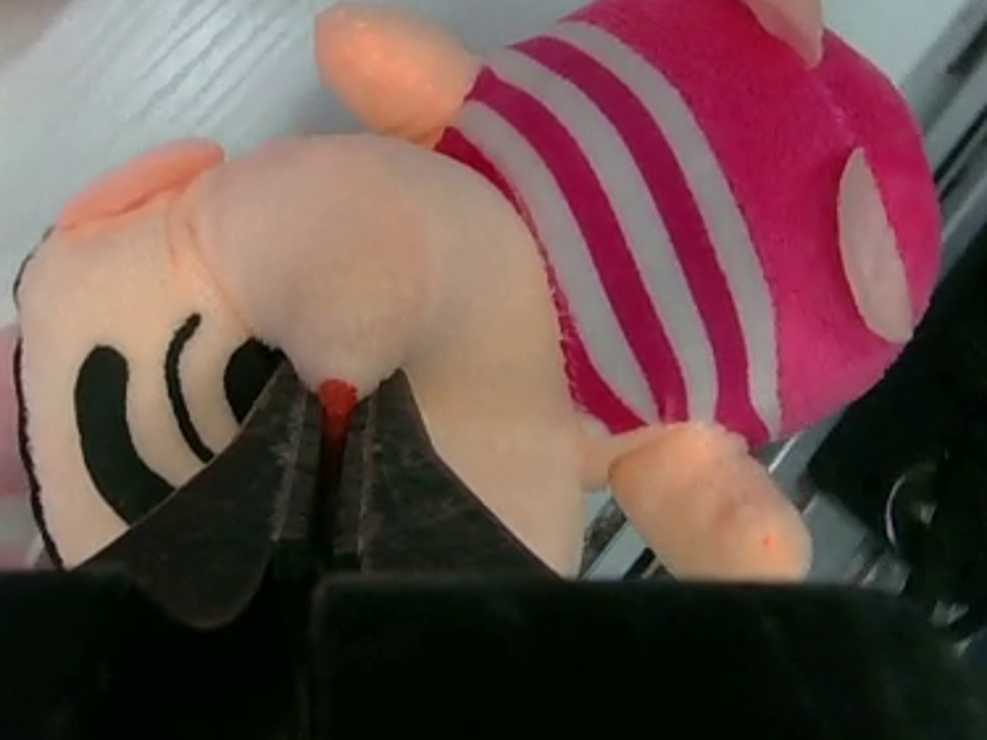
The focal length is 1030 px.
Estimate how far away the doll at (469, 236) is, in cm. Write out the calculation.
Real size ≈ 14.1 cm
Opposite edges: (55, 227), (939, 248)
Size in pixels = √((939 − 55)² + (248 − 227)²) = 884 px
Distance from the camera = focal length × real size / size in pixels = 1030 × 14.1 / 884 = 16.4 cm
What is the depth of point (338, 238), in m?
0.138
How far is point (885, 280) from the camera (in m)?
0.155
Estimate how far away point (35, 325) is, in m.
0.158
